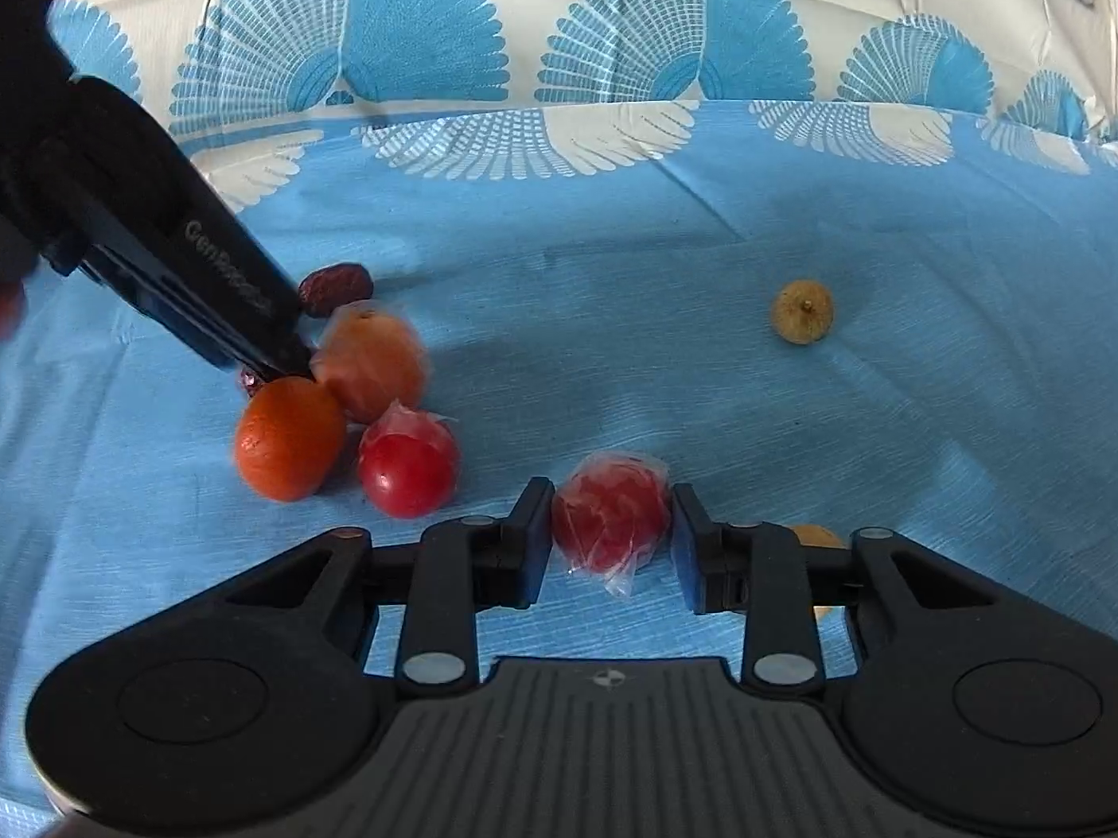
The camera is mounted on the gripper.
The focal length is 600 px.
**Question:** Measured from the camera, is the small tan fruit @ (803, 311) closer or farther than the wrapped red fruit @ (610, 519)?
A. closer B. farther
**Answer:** B.

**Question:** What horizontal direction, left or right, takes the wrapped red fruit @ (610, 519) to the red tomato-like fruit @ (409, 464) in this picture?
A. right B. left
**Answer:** B.

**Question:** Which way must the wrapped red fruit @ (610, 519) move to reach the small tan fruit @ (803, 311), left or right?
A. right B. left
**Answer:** A.

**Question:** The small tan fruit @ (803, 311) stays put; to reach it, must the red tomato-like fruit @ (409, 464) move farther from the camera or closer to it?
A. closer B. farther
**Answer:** B.

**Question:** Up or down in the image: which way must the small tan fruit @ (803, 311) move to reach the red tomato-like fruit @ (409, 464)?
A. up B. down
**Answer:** B.

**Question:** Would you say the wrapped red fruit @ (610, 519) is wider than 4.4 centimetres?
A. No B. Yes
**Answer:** A.

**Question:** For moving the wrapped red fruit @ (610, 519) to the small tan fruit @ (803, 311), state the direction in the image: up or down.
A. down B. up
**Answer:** B.

